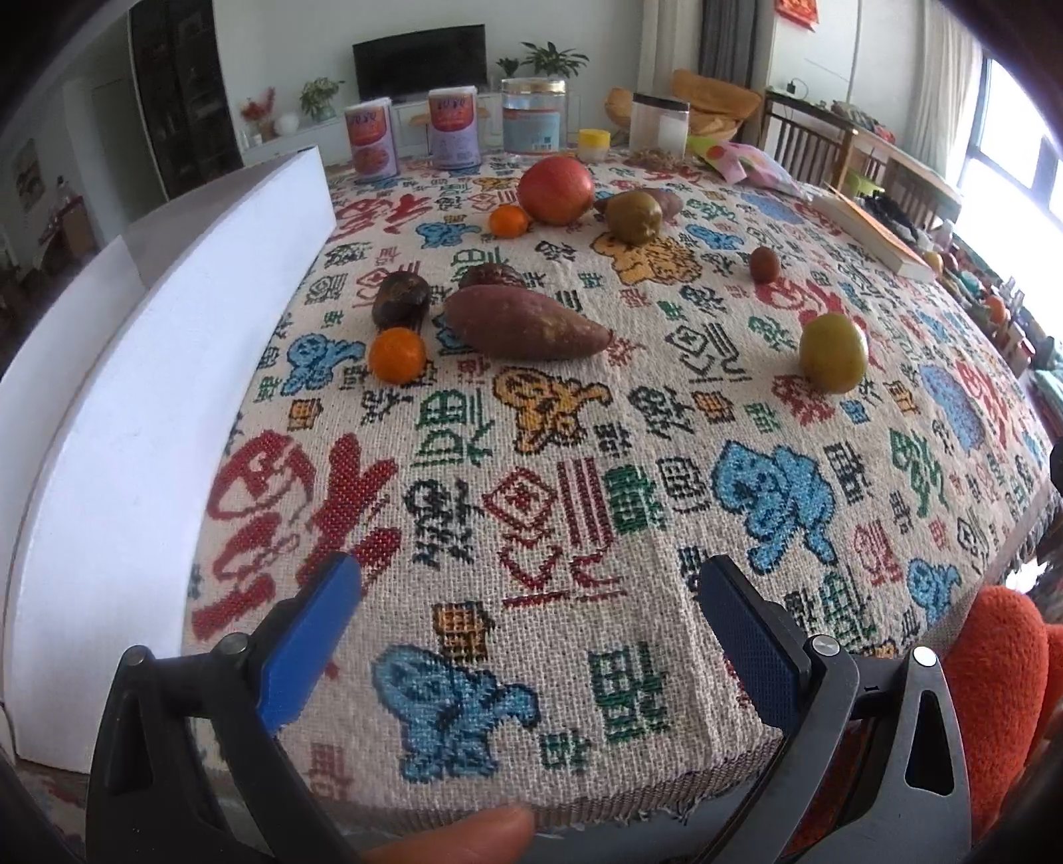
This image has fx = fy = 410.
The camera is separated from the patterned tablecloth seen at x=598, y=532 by 17 centimetres.
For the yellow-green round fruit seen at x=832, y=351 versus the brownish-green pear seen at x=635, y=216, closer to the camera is the yellow-green round fruit.
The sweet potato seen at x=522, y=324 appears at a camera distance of 21 centimetres.
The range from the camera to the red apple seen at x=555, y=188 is 30 centimetres.
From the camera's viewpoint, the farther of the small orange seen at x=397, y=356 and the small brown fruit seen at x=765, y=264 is the small brown fruit.
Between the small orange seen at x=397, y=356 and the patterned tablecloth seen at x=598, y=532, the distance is 13 centimetres.
